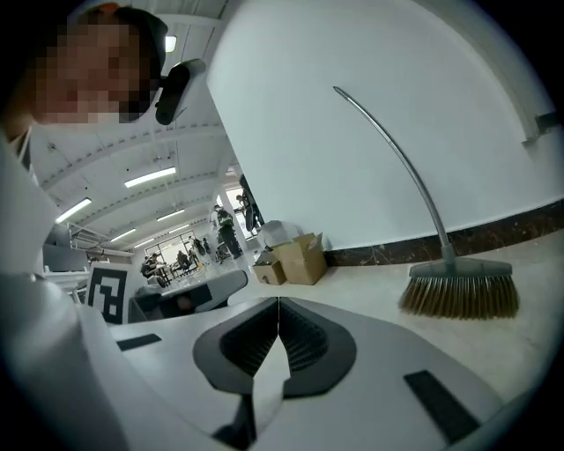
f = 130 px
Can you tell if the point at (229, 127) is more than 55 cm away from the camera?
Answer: yes
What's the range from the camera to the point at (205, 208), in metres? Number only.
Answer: 4.589
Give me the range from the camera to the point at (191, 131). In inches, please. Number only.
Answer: 81.3
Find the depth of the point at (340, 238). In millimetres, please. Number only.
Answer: 638
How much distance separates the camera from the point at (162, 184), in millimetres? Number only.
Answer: 3056
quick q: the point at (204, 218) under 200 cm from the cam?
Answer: no
